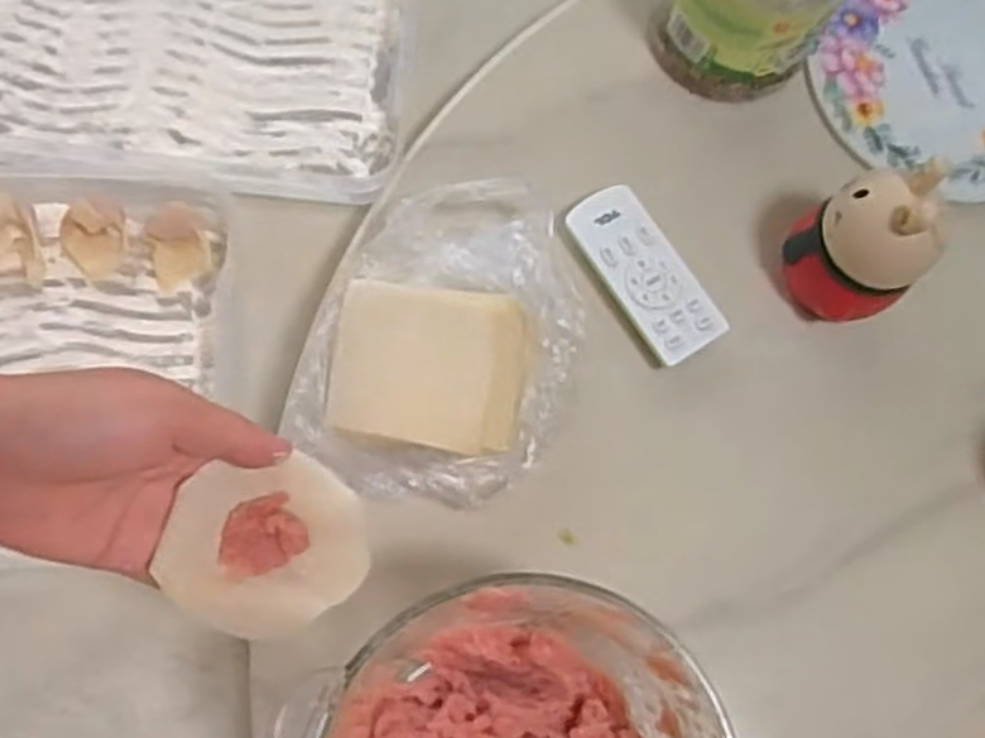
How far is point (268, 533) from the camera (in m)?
0.379
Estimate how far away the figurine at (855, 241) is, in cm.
54.5
